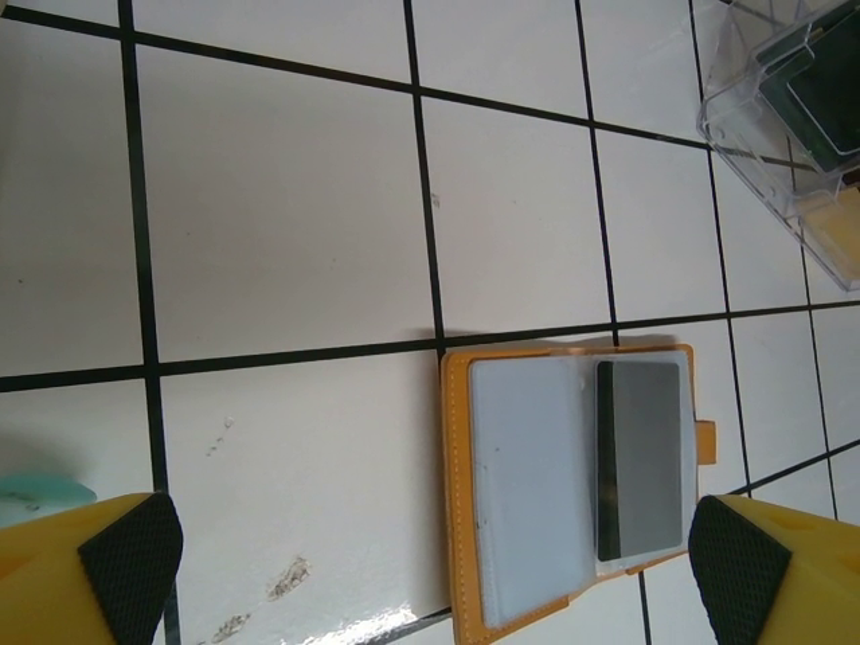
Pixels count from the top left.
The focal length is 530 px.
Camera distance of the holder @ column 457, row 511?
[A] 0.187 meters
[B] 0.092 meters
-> [A] 0.187 meters
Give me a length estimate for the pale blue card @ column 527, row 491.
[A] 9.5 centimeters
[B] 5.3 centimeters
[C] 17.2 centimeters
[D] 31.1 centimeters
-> [A] 9.5 centimeters
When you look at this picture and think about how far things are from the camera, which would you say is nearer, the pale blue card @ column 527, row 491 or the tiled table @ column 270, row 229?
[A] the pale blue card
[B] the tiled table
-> [B] the tiled table
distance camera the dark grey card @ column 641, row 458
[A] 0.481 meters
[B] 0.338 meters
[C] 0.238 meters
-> [C] 0.238 meters
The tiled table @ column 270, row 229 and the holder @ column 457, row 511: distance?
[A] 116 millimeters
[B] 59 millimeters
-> [A] 116 millimeters
